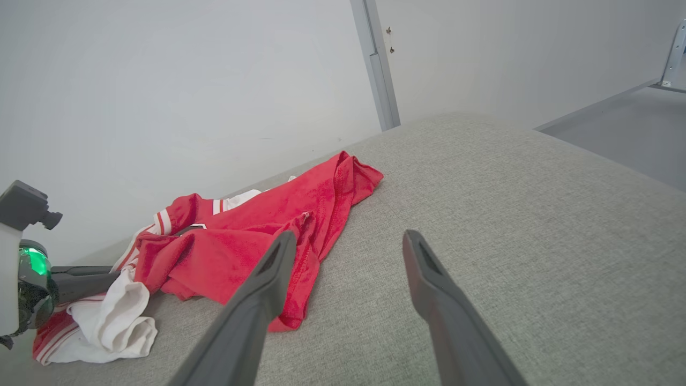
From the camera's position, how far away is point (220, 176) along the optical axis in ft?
1.875

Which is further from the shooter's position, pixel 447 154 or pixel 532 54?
pixel 532 54

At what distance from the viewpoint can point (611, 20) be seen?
0.699m

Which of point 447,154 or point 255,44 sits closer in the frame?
point 447,154

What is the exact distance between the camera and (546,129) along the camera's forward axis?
82.6 cm

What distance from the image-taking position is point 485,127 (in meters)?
0.362

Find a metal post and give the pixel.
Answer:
[375,64]

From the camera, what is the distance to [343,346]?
17.2cm

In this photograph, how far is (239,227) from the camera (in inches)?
10.90

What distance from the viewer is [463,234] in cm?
21.9

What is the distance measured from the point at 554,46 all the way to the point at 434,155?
691mm

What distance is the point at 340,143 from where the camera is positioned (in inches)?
24.11

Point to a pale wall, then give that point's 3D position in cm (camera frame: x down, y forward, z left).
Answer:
(187, 80), at (-20.2, 47.4, 27.9)

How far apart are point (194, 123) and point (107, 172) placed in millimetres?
196

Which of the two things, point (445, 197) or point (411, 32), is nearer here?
point (445, 197)

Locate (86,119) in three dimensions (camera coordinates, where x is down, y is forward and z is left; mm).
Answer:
(-129, 454, 454)

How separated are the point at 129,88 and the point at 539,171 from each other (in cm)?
62.2

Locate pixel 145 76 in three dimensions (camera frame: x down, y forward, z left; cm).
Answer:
(-20.1, 45.3, 34.2)

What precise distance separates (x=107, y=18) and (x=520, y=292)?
25.11 inches
